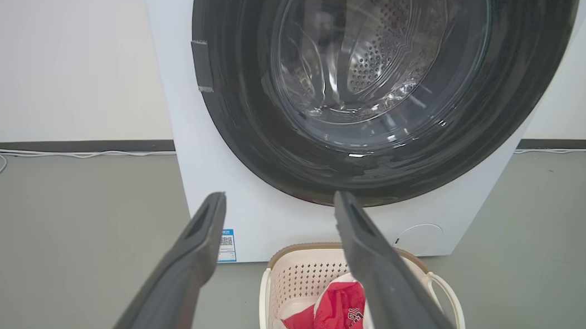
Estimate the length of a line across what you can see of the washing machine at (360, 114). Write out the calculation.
True size ≈ 55.1 cm
Edge pixels: (170, 114), (531, 114)
Size in the image = 531 − 170 = 361 px
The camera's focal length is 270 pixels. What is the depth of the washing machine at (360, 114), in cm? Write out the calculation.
Depth = focal length × true size / size in the image = 270 × 55.1 / 361 = 41.2 cm
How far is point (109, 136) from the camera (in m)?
1.06
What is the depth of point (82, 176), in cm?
95.2
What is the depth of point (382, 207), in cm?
54.7
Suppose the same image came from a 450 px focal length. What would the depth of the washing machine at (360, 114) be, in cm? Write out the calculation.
Depth = focal length × true size / size in the image = 450 × 55.1 / 361 = 68.7 cm
